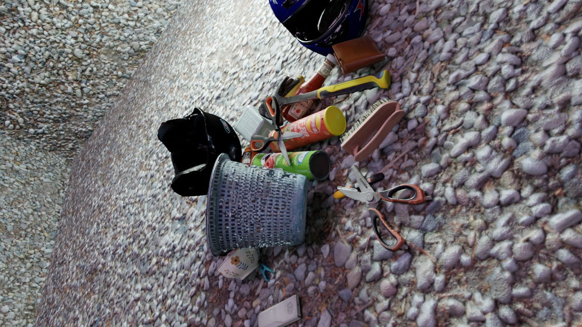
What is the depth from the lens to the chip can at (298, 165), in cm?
103.8
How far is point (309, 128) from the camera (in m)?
1.01
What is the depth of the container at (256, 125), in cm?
120.4
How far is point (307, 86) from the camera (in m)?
1.08
